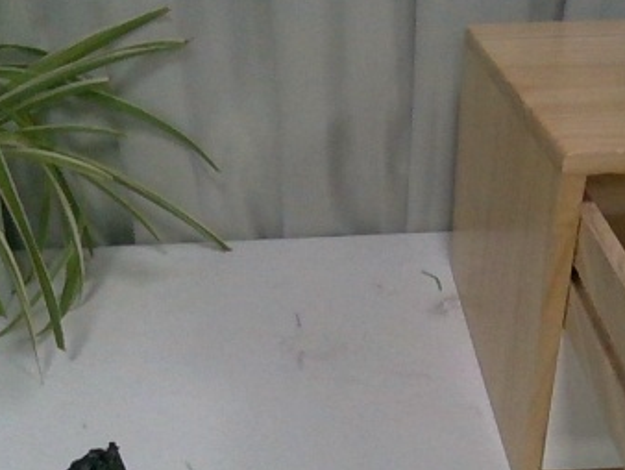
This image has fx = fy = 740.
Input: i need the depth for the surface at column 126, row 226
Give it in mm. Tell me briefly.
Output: Estimated at 691 mm.
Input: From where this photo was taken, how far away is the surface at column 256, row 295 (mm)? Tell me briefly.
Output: Estimated at 617 mm.
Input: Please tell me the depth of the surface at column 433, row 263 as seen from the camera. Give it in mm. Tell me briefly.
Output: Looks like 656 mm.
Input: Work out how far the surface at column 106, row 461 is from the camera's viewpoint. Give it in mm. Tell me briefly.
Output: I'd say 94 mm.
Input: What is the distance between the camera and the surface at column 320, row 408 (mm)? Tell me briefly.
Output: Close to 491 mm.
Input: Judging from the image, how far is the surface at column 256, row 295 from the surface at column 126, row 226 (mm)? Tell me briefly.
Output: About 156 mm, straight-line.
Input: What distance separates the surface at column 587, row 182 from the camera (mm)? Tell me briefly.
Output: Looks like 343 mm.
